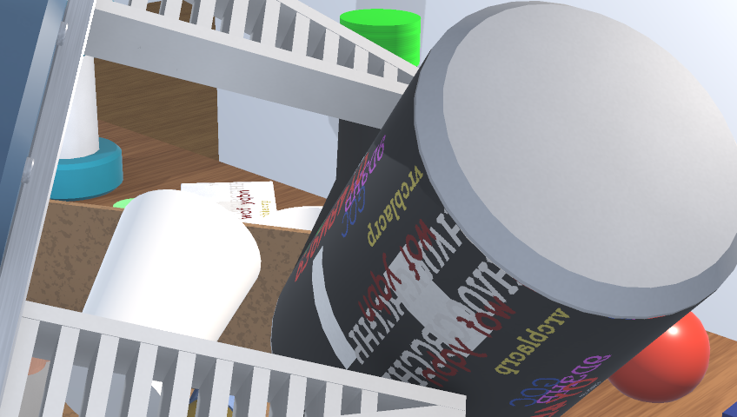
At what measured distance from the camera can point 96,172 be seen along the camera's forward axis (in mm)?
1144

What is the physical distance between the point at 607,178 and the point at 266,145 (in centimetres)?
132.8

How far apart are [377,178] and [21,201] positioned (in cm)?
7.1

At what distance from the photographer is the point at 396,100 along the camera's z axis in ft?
0.996

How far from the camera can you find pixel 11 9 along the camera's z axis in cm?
24.9

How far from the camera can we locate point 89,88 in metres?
1.143

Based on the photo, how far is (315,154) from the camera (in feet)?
4.929

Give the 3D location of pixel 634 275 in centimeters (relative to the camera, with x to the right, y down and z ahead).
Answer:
(4.9, 1.2, 23.5)

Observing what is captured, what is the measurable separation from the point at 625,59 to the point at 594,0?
37.27 inches

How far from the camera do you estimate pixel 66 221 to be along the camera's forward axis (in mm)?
800

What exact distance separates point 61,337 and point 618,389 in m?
0.617

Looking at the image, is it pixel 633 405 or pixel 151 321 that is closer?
pixel 151 321

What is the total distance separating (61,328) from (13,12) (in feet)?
0.206

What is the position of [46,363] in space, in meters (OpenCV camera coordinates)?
(-0.198, 0.095, 0.780)

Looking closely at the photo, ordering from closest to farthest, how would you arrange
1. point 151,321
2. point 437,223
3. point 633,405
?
point 437,223
point 151,321
point 633,405

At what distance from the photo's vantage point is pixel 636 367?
30.89 inches

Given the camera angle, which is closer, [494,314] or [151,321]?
[494,314]

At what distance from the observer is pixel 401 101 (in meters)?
0.258

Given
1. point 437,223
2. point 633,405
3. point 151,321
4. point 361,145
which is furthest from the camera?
point 633,405

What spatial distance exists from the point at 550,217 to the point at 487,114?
24mm

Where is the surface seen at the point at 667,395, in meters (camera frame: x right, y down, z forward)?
(0.186, 0.117, 0.791)

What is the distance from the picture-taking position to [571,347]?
0.805 feet
